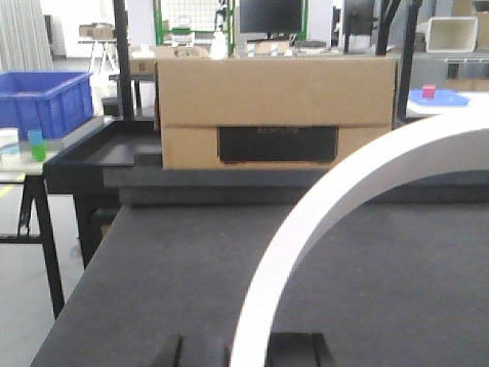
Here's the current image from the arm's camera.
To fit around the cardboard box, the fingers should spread 212 mm.
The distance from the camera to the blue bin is 1548 mm.
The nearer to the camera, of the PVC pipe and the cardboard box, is the PVC pipe.
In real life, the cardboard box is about 455 mm long.
